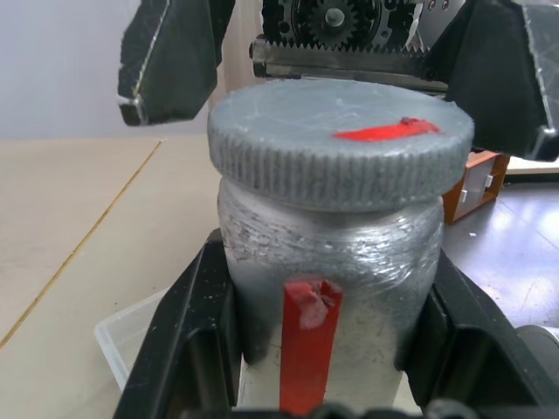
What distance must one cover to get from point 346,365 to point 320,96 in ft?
0.173

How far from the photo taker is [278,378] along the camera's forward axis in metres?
0.071

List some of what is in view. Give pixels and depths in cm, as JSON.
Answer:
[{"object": "jar", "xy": [327, 288], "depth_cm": 5.7}]

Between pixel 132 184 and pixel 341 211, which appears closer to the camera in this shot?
pixel 341 211

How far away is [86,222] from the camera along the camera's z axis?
0.410 metres

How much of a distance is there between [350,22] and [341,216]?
0.080m

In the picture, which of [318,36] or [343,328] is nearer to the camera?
[343,328]

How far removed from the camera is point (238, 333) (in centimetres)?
7.2

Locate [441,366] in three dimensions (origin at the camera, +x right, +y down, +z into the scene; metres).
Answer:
(0.030, 0.029, 0.063)

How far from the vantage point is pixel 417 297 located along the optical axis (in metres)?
0.063

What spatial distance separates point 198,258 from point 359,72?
3.04 inches

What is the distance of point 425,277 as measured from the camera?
6.2cm

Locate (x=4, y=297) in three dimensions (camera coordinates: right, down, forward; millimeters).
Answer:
(-249, 78, 307)

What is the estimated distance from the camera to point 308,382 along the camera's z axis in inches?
2.68

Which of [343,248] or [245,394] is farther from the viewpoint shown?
[245,394]

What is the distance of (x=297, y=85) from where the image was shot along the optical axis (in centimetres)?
7.4

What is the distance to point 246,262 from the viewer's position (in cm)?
6.1

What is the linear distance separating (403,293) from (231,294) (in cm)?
3.2
